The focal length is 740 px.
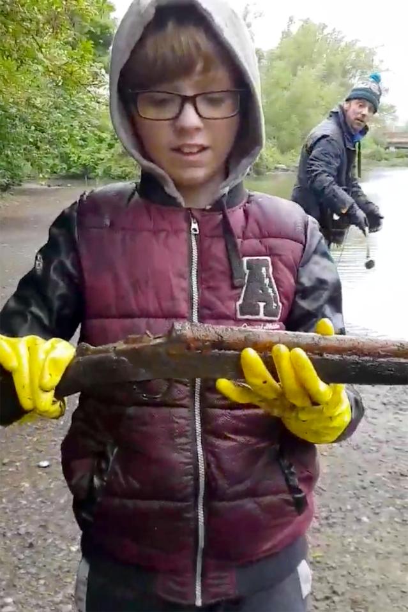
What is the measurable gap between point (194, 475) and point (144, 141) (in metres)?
0.82

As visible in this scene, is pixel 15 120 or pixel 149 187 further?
pixel 15 120

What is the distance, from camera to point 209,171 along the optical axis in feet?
5.92

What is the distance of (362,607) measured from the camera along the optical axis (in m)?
2.90

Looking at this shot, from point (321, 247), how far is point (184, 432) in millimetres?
602

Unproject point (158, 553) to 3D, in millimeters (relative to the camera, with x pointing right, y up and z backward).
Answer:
(-105, -568, -1689)

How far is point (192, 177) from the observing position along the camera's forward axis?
178 cm

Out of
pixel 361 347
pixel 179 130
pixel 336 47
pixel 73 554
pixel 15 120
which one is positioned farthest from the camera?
pixel 336 47

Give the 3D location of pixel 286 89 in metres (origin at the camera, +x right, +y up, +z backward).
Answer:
(4.58, 12.07, -40.97)

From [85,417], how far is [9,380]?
0.77 feet

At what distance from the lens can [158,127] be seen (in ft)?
5.77

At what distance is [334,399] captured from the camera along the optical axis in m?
1.57

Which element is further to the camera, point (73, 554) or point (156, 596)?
point (73, 554)

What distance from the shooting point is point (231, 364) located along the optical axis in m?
1.48

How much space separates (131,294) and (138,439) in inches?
13.4

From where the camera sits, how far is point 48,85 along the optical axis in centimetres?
1339

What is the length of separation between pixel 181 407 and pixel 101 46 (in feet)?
86.0

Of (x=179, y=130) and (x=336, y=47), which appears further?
(x=336, y=47)

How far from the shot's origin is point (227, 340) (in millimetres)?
1472

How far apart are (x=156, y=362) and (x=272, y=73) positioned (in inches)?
1677

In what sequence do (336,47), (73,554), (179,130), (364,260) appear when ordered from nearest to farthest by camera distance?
(179,130), (73,554), (364,260), (336,47)

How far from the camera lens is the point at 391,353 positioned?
4.81 ft

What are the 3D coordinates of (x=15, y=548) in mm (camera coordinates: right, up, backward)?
(-844, -1084, -3293)
